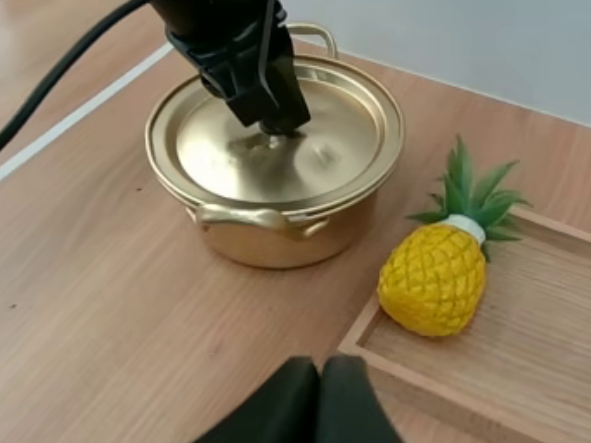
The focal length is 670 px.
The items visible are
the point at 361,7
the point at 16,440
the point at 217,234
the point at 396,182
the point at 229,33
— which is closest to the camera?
the point at 229,33

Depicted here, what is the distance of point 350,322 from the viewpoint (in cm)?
42.8

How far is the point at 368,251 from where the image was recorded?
46.9 centimetres

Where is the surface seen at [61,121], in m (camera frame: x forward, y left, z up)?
(0.594, 0.193, 0.084)

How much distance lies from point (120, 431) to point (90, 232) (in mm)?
161

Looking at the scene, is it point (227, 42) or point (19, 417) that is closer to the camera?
point (227, 42)

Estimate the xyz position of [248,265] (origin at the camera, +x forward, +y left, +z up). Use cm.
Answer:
(46.3, 3.0, -2.9)

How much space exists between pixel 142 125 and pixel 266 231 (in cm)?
22.3

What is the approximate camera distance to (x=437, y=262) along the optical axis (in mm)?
372

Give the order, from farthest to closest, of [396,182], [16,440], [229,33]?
[396,182]
[16,440]
[229,33]

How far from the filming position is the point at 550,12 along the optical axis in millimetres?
500

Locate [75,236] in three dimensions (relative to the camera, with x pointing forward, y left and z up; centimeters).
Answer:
(49.9, 15.2, -1.0)

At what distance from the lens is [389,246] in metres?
0.470

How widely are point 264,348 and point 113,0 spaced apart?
1.549 feet

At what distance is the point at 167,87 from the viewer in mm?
621

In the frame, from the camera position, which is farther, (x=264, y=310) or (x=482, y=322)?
(x=264, y=310)

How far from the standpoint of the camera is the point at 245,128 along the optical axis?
0.452m

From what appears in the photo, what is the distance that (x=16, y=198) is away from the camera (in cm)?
53.0

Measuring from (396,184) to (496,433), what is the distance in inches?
8.54

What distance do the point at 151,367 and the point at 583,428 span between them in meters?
0.253

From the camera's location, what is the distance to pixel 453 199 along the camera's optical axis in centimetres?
41.4

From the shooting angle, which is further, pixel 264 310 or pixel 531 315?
pixel 264 310

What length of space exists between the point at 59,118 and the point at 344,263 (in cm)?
28.9
